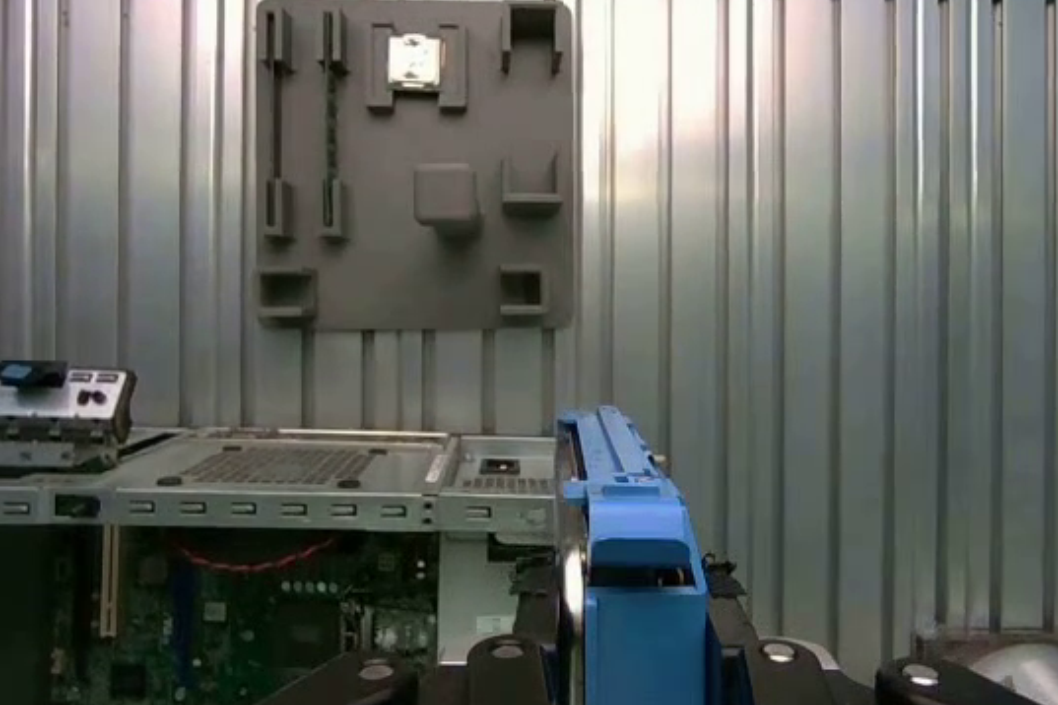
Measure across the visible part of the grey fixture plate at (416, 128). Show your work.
True span: about 21.4 cm
Edges: (415, 0), (415, 327)
Span in pixels = 327 - 0 = 327 px
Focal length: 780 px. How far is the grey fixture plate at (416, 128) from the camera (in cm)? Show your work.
Depth = focal length * true span / span in pixels = 780 * 21.4 / 327 = 51.0 cm
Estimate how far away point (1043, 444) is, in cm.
54.6
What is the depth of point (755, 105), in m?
0.534
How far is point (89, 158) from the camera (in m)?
0.505
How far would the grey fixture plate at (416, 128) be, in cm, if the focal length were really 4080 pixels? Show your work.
Depth = focal length * true span / span in pixels = 4080 * 21.4 / 327 = 267.0 cm
